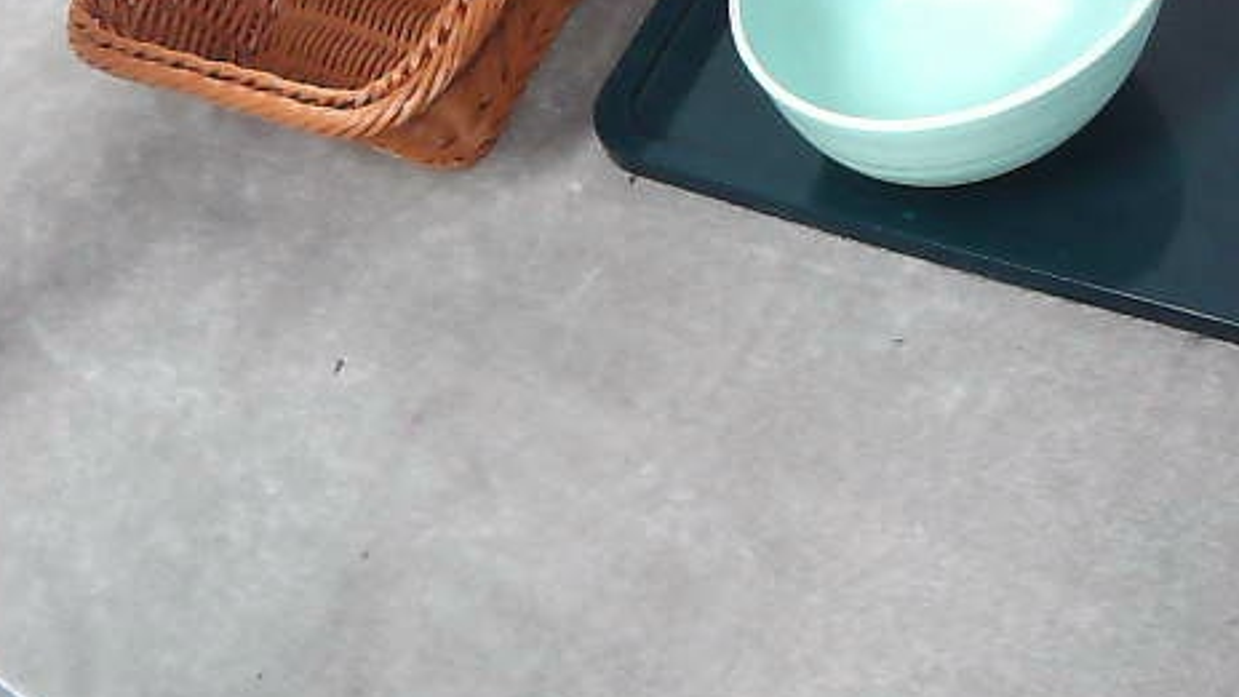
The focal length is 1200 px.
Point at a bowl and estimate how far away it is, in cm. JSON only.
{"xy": [954, 17], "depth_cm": 38.3}
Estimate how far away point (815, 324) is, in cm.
36.5
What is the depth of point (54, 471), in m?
0.45
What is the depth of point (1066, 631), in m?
0.30
